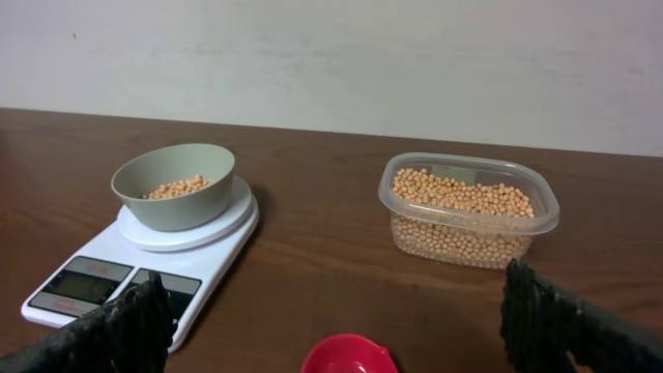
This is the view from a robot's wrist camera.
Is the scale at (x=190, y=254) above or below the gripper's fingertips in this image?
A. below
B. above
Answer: B
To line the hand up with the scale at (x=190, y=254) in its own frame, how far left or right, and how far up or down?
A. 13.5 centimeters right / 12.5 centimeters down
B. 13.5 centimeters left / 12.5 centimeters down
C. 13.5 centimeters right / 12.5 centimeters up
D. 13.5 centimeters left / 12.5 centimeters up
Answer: B
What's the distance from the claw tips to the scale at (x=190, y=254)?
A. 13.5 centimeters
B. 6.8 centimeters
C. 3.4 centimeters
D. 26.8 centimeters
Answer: D
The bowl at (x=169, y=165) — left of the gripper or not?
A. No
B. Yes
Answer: B
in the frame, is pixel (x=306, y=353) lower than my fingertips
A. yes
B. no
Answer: A
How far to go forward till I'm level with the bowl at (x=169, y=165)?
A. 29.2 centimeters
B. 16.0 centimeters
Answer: A
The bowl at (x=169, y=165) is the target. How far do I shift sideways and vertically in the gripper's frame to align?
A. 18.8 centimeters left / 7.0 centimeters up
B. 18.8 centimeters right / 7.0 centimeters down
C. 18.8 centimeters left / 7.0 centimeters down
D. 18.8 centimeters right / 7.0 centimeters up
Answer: C
